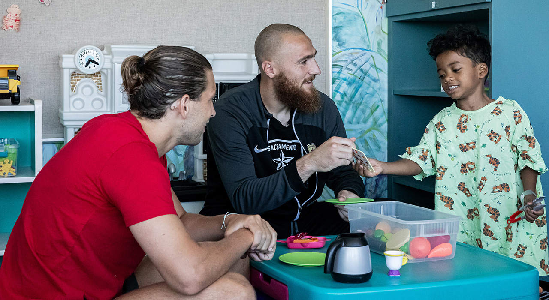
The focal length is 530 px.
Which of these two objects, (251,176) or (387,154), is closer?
(251,176)

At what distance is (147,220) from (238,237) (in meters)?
0.32

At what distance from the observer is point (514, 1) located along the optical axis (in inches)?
97.9

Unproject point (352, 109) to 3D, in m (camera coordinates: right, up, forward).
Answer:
(0.49, 0.25, 3.38)

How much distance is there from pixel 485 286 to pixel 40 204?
1.16m

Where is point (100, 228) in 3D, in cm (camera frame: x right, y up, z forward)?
(-44, -20, 134)

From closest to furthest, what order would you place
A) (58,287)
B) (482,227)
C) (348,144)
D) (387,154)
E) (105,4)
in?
(58,287), (348,144), (482,227), (105,4), (387,154)

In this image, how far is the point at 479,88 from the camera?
7.72ft

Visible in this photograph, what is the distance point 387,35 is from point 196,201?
164 cm

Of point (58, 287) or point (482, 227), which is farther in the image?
point (482, 227)

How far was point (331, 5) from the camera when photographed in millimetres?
3258

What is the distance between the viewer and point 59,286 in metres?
1.32

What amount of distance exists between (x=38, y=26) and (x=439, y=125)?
6.74ft

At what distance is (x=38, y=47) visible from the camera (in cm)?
274

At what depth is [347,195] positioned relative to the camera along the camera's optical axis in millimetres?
2186

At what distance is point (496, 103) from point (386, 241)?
1058mm

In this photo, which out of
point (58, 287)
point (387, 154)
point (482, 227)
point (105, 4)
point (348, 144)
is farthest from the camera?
point (387, 154)

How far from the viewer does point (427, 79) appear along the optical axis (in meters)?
3.41

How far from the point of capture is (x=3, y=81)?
241 centimetres

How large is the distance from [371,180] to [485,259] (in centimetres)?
193

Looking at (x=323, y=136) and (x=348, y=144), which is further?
(x=323, y=136)

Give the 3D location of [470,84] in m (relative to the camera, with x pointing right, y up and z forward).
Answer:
(0.85, 0.28, 2.31)

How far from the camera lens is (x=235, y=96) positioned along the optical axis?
2342mm
